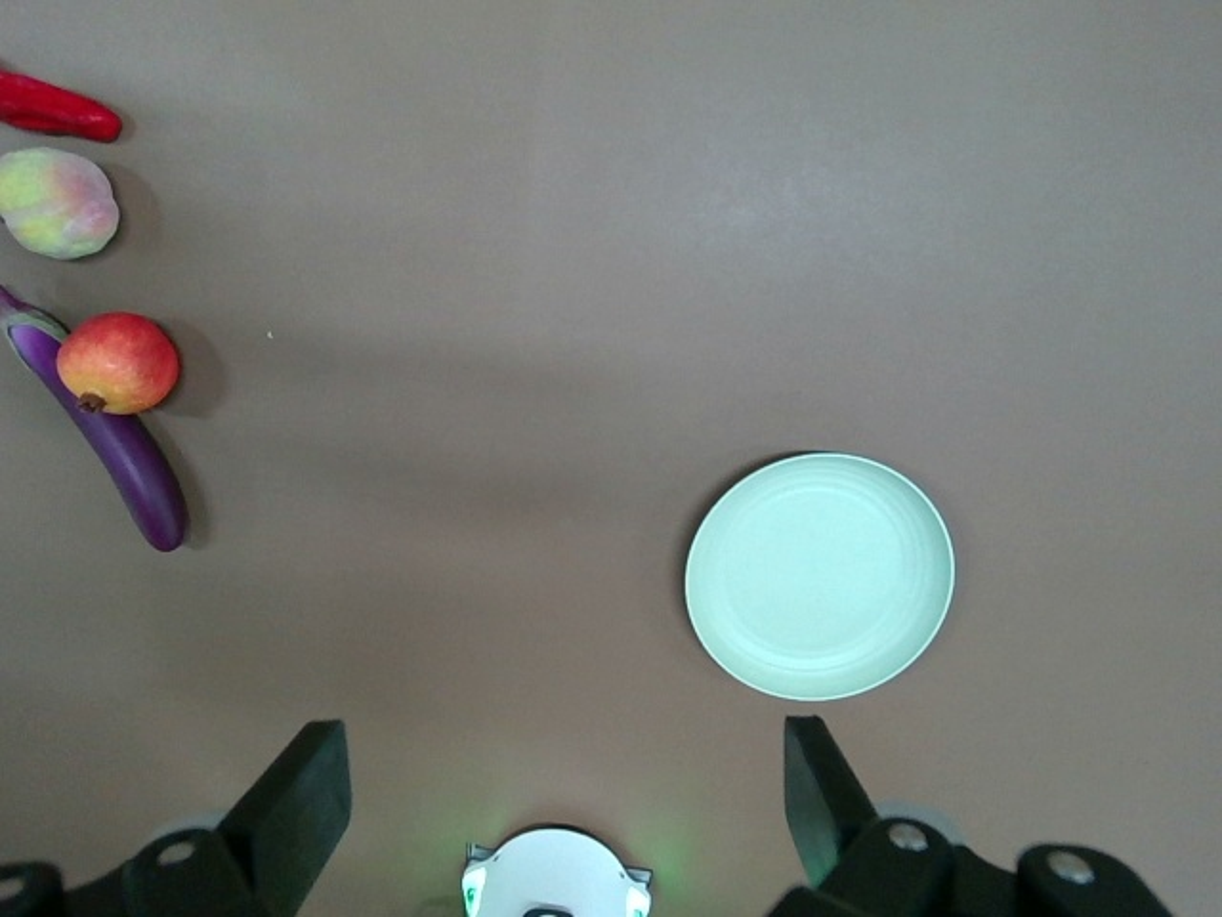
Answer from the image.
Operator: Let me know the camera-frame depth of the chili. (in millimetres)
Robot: 545 millimeters
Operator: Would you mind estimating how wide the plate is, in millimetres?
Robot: 225 millimeters
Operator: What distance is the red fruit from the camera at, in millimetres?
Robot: 563 millimeters
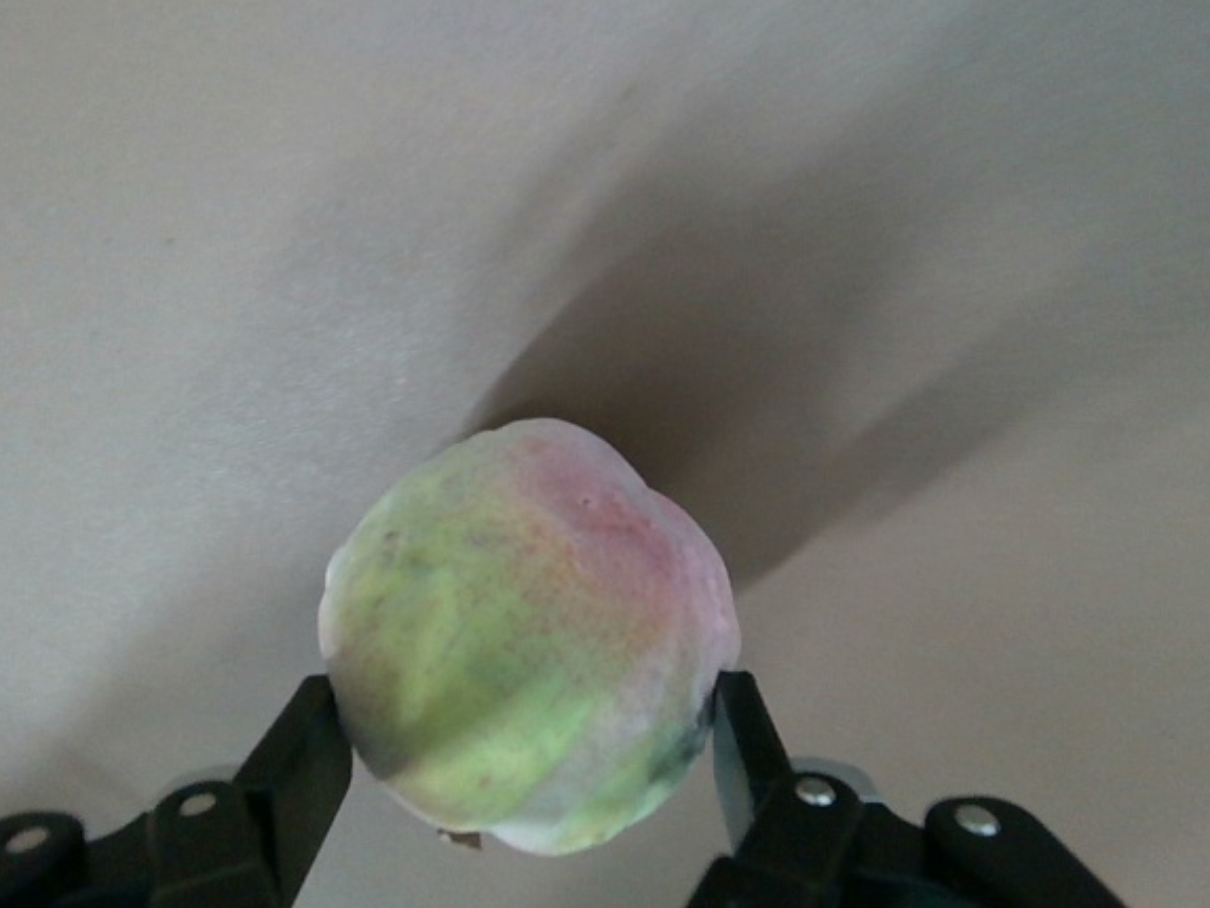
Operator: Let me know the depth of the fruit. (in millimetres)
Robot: 132 millimeters
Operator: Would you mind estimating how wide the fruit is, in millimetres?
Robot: 73 millimeters
